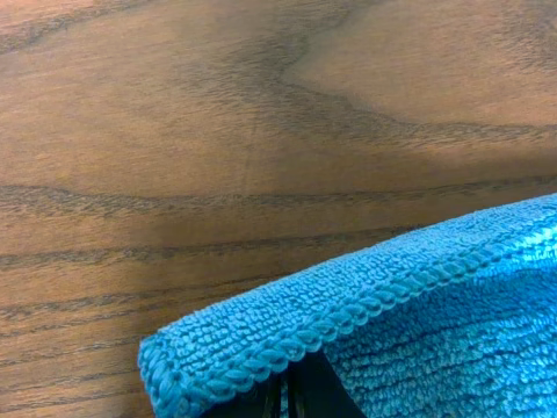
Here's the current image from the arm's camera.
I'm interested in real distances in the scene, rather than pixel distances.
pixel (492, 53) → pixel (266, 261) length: 3.8 inches.
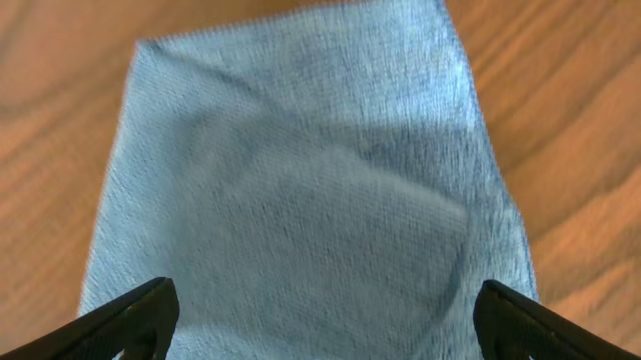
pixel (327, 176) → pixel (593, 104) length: 3.9 inches.
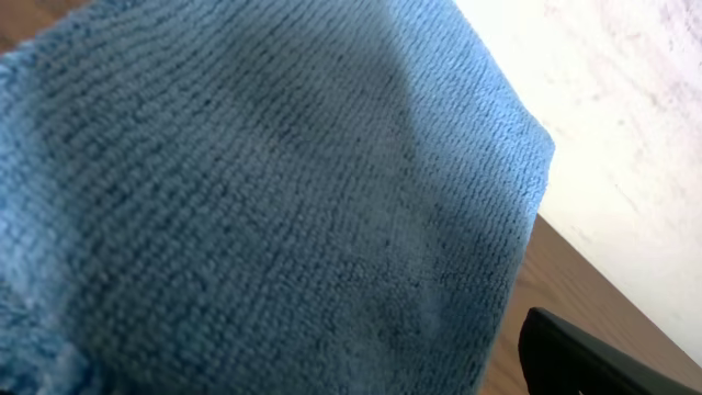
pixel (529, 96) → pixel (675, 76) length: 3.4 inches.
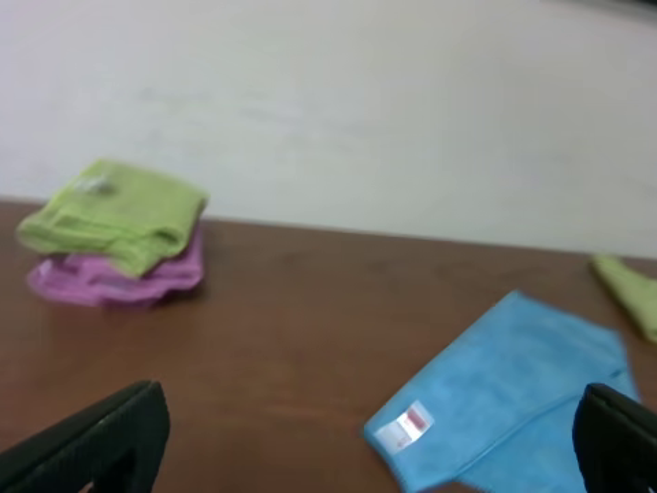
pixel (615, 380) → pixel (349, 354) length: 10.8 inches.
